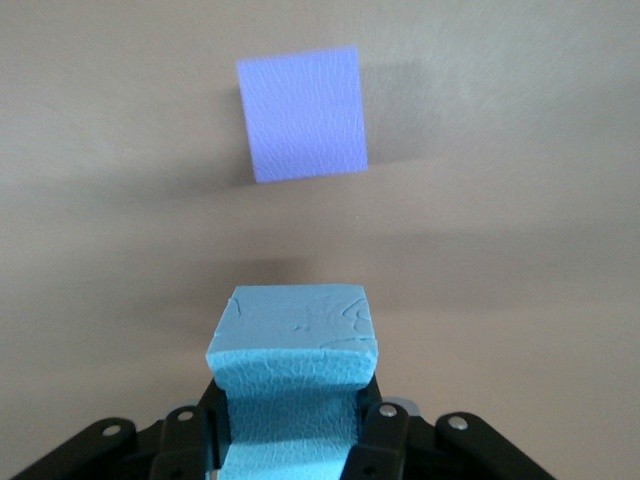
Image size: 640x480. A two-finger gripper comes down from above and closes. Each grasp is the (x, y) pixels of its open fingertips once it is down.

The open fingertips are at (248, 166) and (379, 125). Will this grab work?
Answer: Yes

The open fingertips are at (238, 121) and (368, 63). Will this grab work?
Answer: Yes

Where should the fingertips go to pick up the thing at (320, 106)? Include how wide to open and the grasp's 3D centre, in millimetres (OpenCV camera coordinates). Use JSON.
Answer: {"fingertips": [[237, 129], [379, 111]], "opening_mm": 78, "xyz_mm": [-8, -66, 210]}

